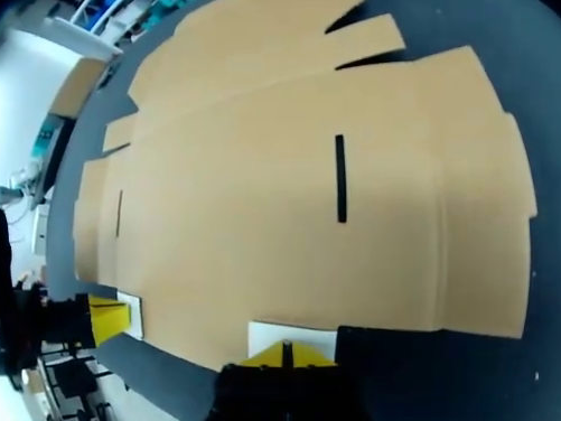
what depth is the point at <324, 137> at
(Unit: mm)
115
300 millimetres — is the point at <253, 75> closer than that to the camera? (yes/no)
Yes
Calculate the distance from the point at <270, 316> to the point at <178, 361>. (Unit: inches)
3.3
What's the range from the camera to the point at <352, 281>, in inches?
3.7
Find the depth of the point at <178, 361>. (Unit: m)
0.123
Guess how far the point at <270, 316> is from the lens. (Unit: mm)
103
